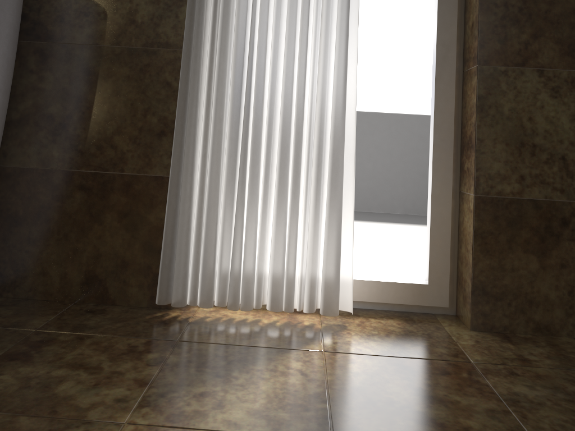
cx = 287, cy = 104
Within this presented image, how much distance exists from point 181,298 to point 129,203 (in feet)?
0.96

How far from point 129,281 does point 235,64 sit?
659 millimetres

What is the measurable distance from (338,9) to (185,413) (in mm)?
982

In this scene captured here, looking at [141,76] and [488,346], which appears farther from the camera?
[141,76]

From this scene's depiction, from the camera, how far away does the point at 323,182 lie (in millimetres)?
1324

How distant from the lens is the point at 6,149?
1.36 meters

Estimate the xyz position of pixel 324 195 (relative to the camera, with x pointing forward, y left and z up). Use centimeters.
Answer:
(132, -10, -25)

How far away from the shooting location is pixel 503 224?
4.29 ft

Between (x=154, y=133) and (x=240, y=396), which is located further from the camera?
(x=154, y=133)

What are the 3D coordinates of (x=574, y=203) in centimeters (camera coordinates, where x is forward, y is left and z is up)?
(131, -77, -27)

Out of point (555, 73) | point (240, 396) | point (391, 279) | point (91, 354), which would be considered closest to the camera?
point (240, 396)

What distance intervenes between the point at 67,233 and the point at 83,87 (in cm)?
41

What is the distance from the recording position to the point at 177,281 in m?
1.25

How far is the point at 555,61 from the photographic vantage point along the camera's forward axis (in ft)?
4.40

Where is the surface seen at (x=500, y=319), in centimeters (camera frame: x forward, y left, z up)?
(129, -57, -57)

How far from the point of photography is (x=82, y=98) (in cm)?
137

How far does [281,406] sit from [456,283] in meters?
0.75

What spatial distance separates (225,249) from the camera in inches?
50.2

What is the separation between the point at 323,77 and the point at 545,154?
641 mm

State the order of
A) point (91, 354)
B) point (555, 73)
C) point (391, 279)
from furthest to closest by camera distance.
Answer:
point (391, 279)
point (555, 73)
point (91, 354)

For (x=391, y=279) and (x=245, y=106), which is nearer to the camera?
(x=245, y=106)

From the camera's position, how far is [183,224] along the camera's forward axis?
127 cm

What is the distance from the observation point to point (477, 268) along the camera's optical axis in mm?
1299
